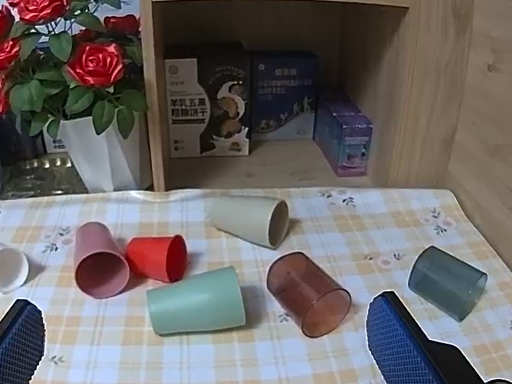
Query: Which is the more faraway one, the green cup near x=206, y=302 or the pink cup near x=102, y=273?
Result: The pink cup
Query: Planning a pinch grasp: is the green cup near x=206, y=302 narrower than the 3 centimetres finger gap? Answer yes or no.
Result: No
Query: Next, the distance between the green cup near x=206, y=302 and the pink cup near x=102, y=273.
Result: ~17 centimetres
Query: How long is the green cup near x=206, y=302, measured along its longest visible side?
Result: ~10 centimetres
